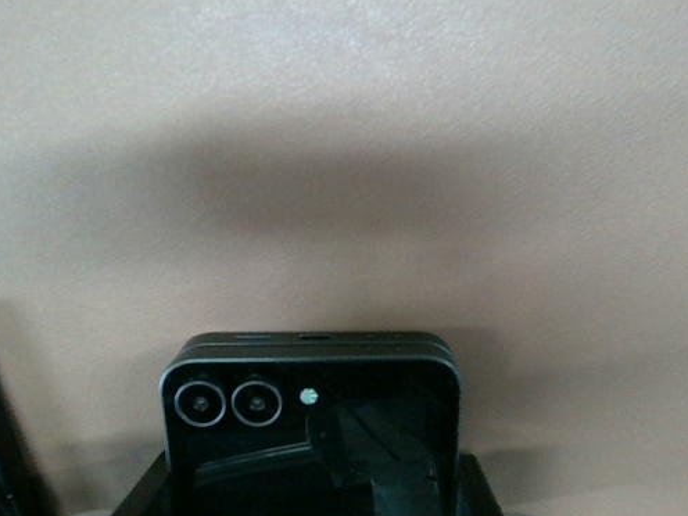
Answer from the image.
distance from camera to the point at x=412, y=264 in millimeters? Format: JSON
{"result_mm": 132}
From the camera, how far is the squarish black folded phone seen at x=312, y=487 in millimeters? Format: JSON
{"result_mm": 132}
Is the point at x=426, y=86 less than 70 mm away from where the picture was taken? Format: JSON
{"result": false}
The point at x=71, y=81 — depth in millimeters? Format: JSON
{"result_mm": 121}
